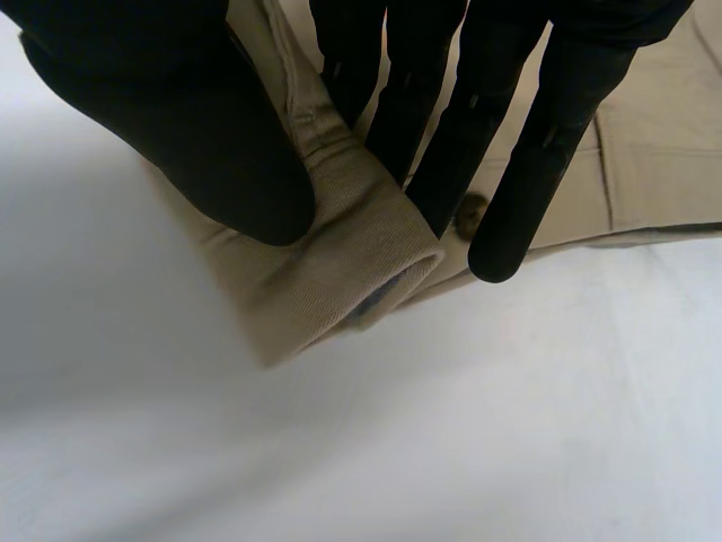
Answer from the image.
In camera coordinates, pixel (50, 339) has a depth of 15.1 cm.
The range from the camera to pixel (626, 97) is 22.0 cm.
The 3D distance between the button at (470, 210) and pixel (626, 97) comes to 11.3 cm.
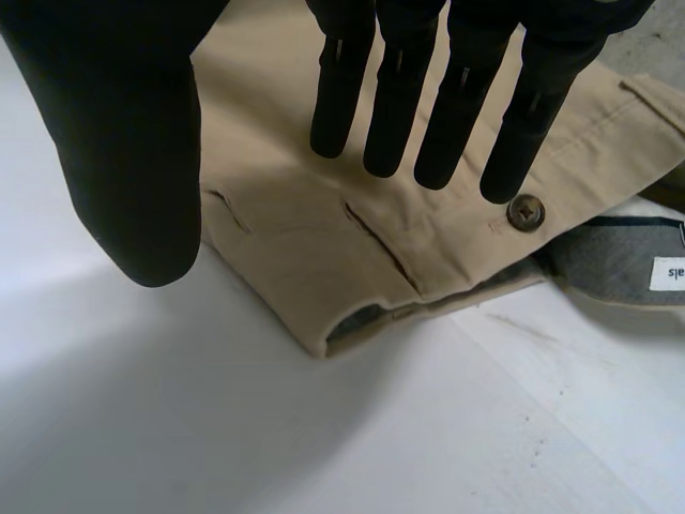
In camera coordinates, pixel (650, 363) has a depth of 22.1 cm.
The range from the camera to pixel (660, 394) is 20.8 cm.
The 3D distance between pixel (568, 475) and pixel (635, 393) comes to 7.9 cm.
